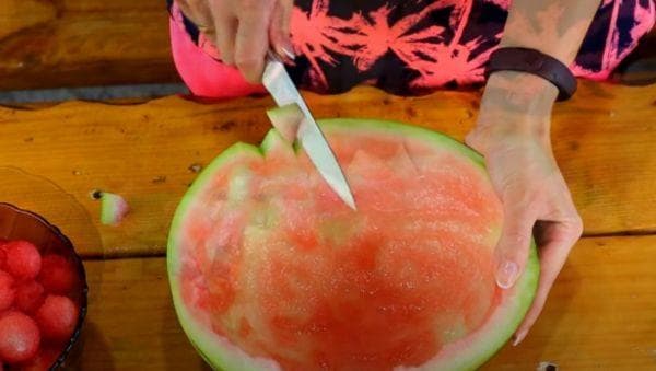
**Question:** What is the depth value of the bracelet at column 534, row 67 in centimeters? Format: JSON
**Answer:** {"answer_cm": 94.5}

**Question:** Depth of the small watermelon piece at column 57, row 317 from the viewer in centimeters? Format: JSON
**Answer:** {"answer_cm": 85.3}

**Question:** 38 cm — is the knife blade at column 306, row 128 closer than that to the camera? Format: JSON
**Answer:** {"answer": false}

**Question:** How far away does point column 503, row 94 sit from the point where this was shot in centimeters? Format: JSON
**Answer:** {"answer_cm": 94.3}

